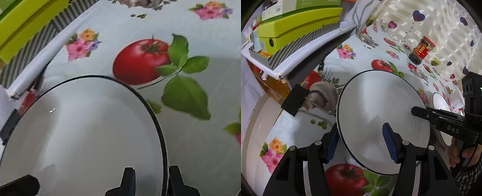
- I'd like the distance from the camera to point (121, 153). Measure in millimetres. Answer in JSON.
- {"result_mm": 140}
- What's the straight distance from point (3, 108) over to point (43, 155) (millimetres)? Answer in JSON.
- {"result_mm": 991}
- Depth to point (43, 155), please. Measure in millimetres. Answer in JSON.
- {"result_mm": 176}
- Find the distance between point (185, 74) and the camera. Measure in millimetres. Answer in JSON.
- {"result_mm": 168}
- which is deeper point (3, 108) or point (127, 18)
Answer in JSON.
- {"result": "point (3, 108)"}
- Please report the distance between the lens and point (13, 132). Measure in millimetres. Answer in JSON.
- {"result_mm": 182}
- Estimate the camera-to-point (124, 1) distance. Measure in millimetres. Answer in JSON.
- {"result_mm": 273}
